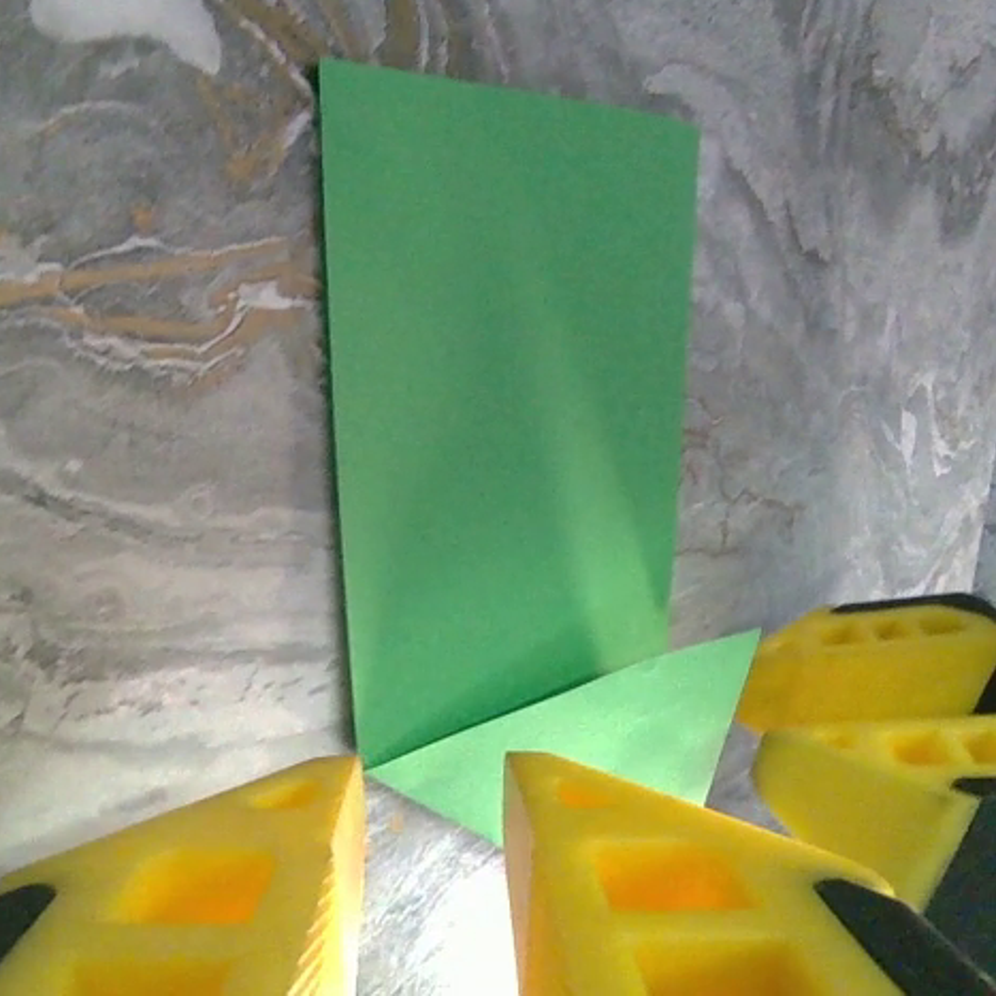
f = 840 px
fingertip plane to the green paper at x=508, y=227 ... 3.0 inches
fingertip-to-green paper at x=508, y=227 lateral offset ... right by 0.5 inches
